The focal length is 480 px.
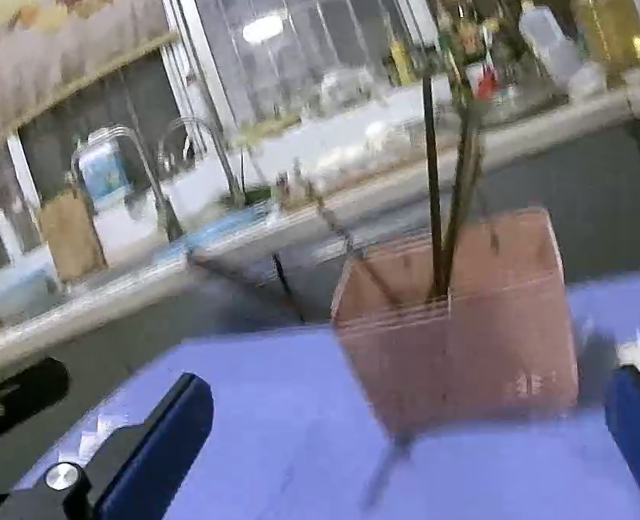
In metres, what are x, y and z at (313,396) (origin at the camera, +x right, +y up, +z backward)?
(-0.009, -0.132, -0.451)

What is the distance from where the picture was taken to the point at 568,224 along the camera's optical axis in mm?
807

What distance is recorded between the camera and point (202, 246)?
0.90 metres

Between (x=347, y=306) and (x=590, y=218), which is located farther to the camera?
(x=590, y=218)

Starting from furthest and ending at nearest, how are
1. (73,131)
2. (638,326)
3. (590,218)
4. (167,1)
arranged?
(73,131) → (167,1) → (590,218) → (638,326)

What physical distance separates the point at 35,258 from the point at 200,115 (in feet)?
2.41

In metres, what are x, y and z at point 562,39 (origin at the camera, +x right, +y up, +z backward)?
(0.580, 0.550, -0.974)

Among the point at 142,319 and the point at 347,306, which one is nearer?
the point at 347,306

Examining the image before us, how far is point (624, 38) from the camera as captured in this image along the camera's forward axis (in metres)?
0.87

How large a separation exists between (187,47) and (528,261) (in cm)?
131.6

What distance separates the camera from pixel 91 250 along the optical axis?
1352mm

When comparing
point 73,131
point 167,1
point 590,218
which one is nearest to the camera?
point 590,218

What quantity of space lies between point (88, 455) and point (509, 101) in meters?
0.99

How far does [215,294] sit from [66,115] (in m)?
1.01

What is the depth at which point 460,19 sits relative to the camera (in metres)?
1.25

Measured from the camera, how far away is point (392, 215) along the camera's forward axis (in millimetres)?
813

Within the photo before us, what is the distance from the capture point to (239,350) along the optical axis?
64.9 cm

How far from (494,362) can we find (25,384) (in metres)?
0.27

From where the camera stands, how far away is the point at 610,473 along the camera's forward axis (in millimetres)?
219

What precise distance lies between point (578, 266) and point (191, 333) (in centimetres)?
75.6

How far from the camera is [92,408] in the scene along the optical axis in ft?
3.03

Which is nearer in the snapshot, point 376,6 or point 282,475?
point 282,475

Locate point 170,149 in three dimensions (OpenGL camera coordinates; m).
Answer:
(-0.455, 0.320, -1.352)
